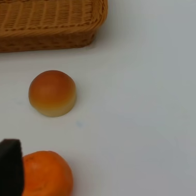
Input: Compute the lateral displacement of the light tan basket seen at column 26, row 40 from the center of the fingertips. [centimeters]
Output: left 16.1 cm
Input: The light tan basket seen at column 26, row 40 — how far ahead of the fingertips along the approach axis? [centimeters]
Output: about 39.6 cm
